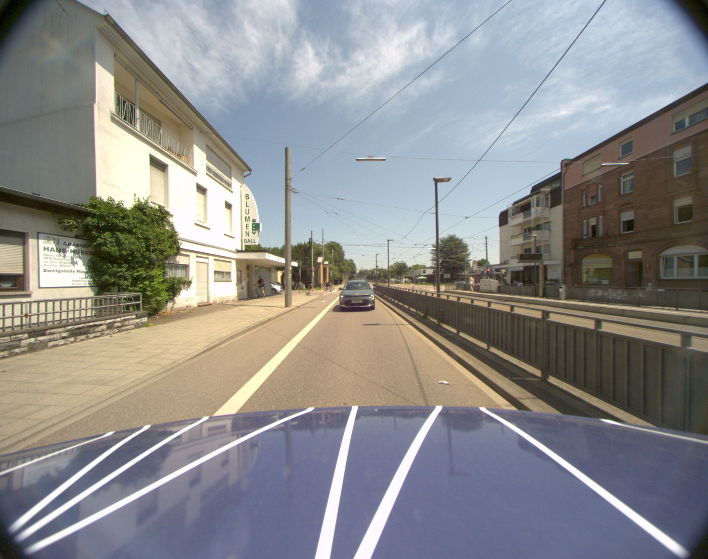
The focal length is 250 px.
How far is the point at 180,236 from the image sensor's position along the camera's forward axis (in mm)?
12032

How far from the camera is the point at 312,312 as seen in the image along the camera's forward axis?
1346 centimetres

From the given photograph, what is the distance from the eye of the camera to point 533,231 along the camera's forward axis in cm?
3009

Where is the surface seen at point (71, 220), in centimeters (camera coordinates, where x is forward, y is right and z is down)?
(715, -816, -178)

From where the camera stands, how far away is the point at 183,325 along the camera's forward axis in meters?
9.01

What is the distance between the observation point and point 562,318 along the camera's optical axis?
11.4m

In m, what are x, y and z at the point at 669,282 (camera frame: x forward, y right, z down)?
(18.70, 23.62, 0.03)

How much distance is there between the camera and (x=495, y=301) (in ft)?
64.0

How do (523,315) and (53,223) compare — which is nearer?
(53,223)

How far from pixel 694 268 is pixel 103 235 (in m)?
33.2

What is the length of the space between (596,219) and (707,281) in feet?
32.1

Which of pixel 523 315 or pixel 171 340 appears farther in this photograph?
pixel 523 315

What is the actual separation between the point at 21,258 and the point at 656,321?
20.4 metres

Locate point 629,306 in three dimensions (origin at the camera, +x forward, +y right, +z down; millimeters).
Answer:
(12482, 13777, 1193)

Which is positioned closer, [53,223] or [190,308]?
[53,223]

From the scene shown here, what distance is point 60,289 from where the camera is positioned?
7120 mm

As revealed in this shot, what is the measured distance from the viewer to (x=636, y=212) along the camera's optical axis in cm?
2079

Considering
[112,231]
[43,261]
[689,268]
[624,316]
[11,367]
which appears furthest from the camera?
[689,268]

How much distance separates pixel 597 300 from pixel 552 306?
7.34 feet

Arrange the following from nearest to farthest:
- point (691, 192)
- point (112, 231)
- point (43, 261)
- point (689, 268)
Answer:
1. point (43, 261)
2. point (112, 231)
3. point (691, 192)
4. point (689, 268)

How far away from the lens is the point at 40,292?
21.9 feet

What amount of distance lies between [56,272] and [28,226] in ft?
4.26

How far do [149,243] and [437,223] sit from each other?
1057 centimetres
